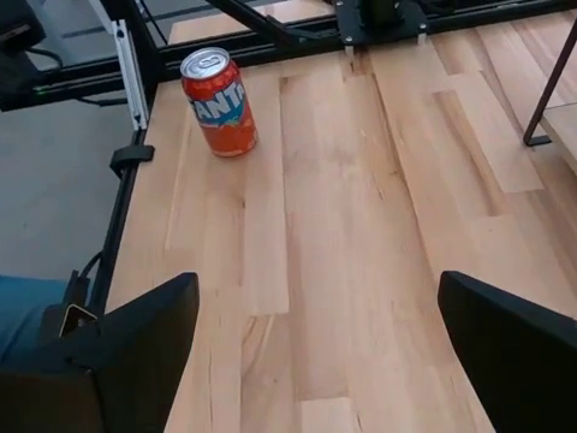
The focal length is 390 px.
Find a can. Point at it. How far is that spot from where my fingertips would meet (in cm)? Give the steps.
Where the fingertips would meet: at (325, 285), depth ≈ 10.9 cm
Can: at (213, 88), depth ≈ 41.2 cm
Ahead = object depth − fingertip depth = 41.2 − 10.9 = 30.3 cm
Right of the fingertips ≈ -9.0 cm
Down from the fingertips ≈ -15.7 cm
Distance = √(ahead² + right² + down²) = √(30.3² + (-9.0)² + (-15.7)²) = 35.3 cm
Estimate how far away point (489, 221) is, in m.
0.391
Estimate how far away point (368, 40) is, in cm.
57.0
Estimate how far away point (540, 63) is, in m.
0.511
